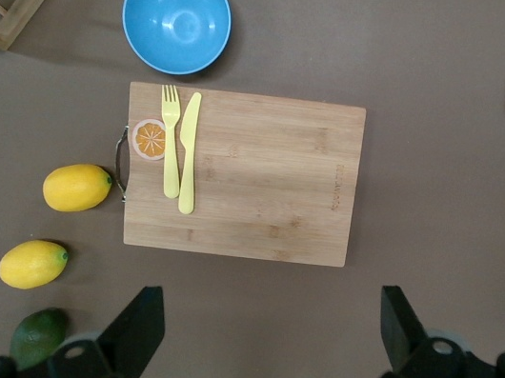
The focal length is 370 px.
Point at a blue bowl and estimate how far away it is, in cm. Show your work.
Pixel: (175, 12)
Edge pixels: (123, 18), (231, 18)
Apparent span = 231 - 123 = 108 px
True span ≈ 13.5 cm
Distance = focal length * true span / apparent span = 370 * 13.5 / 108 = 46.2 cm
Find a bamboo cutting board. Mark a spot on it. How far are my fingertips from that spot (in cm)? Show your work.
Where the fingertips would meet: at (273, 293), depth ≈ 16.4 cm
Bamboo cutting board: at (277, 159), depth ≈ 52.3 cm
Forward = object depth - fingertip depth = 52.3 - 16.4 = 35.9 cm
Right of the fingertips ≈ -1.6 cm
Down from the fingertips ≈ -5.5 cm
Total distance = sqrt(forward^2 + right^2 + down^2) = sqrt(35.9^2 + (-1.6)^2 + (-5.5)^2) = 36.4 cm
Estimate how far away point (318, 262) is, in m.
0.548
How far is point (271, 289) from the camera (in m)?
0.566
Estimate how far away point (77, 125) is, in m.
0.527
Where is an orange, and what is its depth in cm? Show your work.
Pixel: (148, 131)
Edge pixels: (148, 119), (148, 159)
Apparent span = 159 - 119 = 40 px
True span ≈ 5.6 cm
Distance = focal length * true span / apparent span = 370 * 5.6 / 40 = 51.8 cm
